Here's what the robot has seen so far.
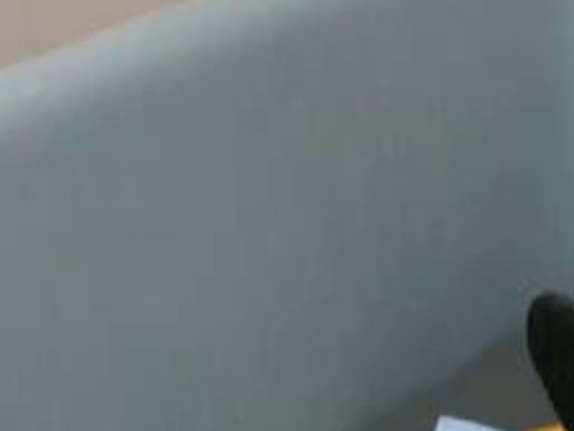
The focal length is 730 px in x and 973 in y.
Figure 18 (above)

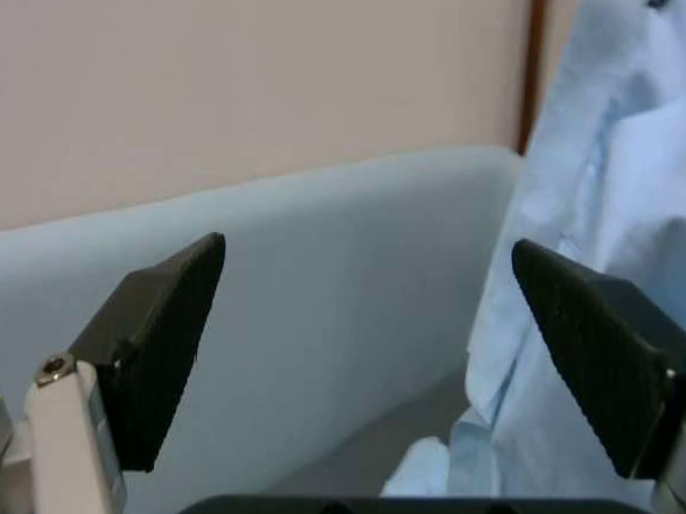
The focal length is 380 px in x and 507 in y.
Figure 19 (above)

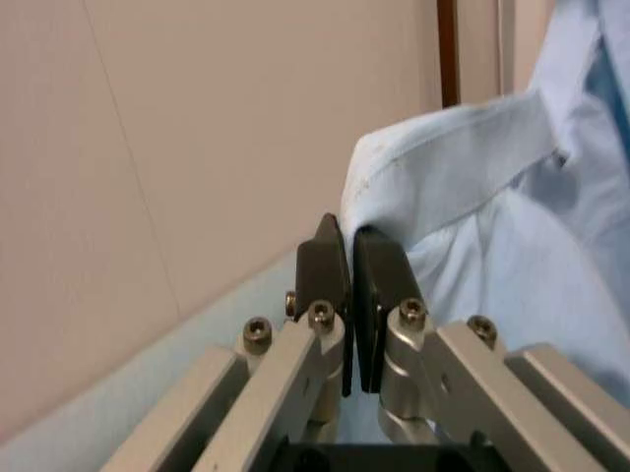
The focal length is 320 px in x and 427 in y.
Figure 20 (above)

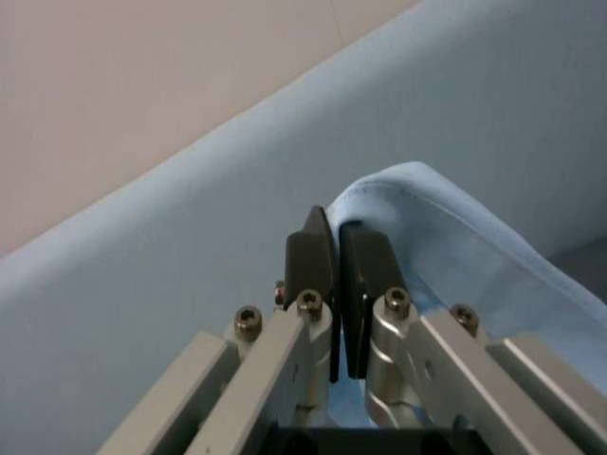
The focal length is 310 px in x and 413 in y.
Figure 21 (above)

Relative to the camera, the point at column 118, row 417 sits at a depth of 638 mm.
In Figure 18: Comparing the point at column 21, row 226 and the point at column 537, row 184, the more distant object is the point at column 537, row 184.
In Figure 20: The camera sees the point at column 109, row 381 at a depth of 395 mm.
